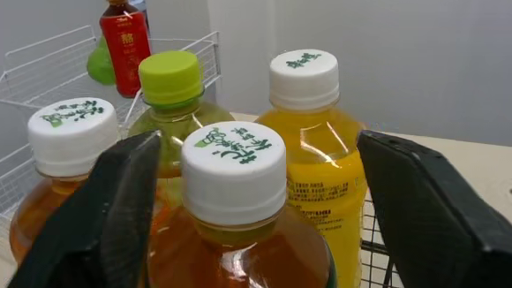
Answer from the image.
The white cap located at 234,160 is approximately 3 centimetres in width.
